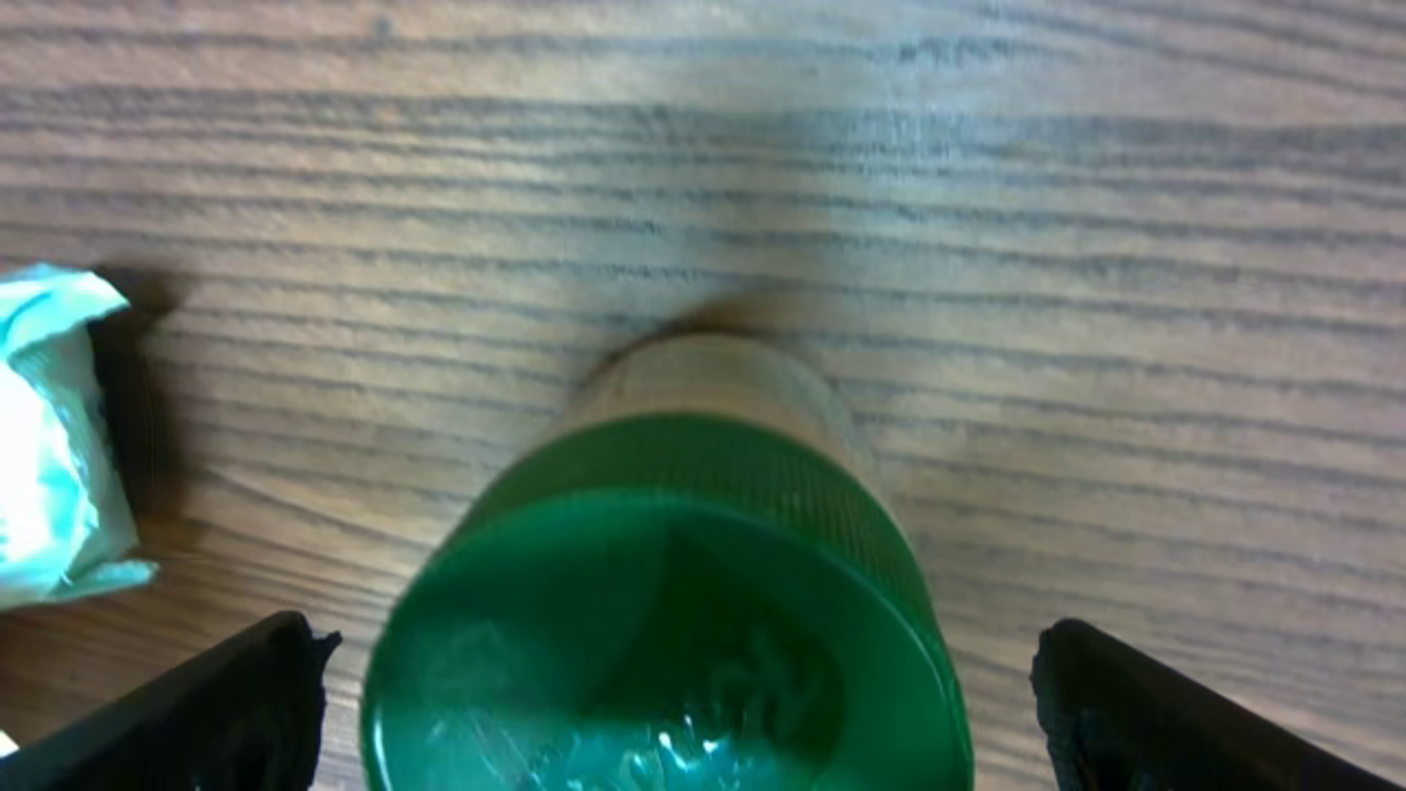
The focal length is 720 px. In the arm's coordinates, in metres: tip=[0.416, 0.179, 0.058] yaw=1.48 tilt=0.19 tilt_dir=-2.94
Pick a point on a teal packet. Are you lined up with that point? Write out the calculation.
Teal packet: pixel (67, 515)
Where the gripper would land: (695, 654)
Offset right in the picture ≈ -0.122 m
Offset up in the picture ≈ 0.002 m
Picture right, in the arm's axes = (cos(yaw), sin(yaw)) = (cos(1.48), sin(1.48)) = (0.091, 0.996)
Picture up, in the arm's axes = (-sin(yaw), cos(yaw)) = (-0.996, 0.091)
Move = offset right × picture right + offset up × picture up = -0.122 × (0.091, 0.996) + 0.002 × (-0.996, 0.091) = (-0.013, -0.121) m
Goal = tip + move = (0.416, 0.179) + (-0.013, -0.121) = (0.403, 0.058) m
Length of the move = √((-0.013)² + (-0.121)²) = 0.122 m
Lined up (within 0.02 m)? 0.122 ≥ 0.02, so no
